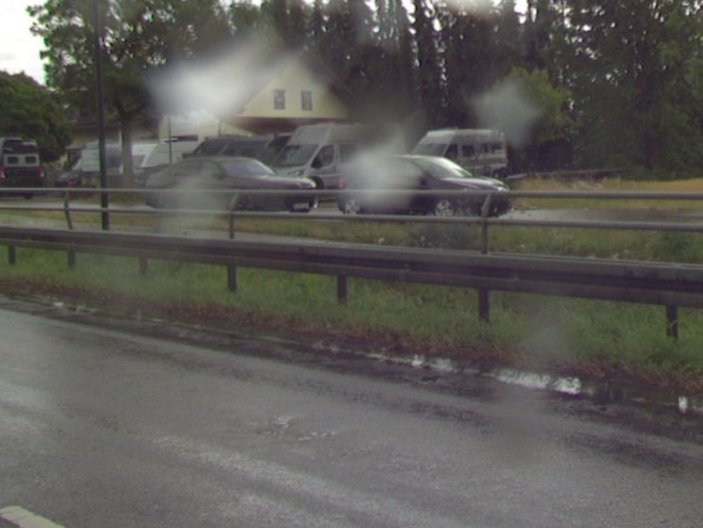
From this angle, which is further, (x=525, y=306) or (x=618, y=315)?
(x=525, y=306)

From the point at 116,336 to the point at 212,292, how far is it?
2.07m

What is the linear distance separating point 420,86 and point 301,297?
55.5m

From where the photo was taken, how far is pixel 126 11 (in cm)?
3815

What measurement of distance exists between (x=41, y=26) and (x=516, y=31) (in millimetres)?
43002

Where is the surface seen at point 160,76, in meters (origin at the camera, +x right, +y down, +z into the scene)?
(-7.52, -7.30, 39.34)

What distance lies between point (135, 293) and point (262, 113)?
45.9 meters

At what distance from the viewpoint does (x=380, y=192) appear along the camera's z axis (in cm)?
1020

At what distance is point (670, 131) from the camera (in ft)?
120

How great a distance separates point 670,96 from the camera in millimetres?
35913

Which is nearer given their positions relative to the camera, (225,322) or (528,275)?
(528,275)

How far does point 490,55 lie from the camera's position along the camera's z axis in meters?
63.5

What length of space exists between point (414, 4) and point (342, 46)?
7.78 m

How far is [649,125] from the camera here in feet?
115

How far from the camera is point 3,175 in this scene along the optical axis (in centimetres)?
4662

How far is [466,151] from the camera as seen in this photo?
4402 cm

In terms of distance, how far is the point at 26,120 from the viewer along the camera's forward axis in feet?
189

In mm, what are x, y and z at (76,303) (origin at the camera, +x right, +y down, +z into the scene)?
(-3487, 466, 13126)

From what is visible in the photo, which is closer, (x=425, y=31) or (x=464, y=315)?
(x=464, y=315)

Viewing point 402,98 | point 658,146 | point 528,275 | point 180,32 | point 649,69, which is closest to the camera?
point 528,275

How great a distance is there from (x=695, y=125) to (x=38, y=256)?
2916 cm

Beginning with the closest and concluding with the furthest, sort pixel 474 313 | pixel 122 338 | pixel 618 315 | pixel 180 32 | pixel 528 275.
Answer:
pixel 528 275 < pixel 618 315 < pixel 474 313 < pixel 122 338 < pixel 180 32

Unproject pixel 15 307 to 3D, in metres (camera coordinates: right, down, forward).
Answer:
(-3.95, 0.47, 12.19)
